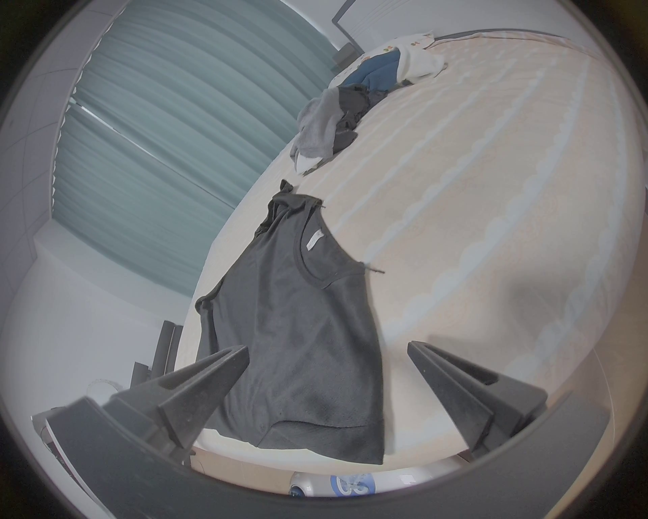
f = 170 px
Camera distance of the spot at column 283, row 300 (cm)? 23.8 centimetres or so.
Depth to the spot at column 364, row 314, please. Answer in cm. That's 14.1 centimetres.
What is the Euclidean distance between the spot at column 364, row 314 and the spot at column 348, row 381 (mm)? About 56 millimetres apart.
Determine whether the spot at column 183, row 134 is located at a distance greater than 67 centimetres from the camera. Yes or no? Yes.
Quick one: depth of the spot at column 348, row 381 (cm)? Maybe 12.0 centimetres.
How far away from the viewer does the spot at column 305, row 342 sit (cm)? The camera is 17.5 centimetres from the spot at column 305, row 342.
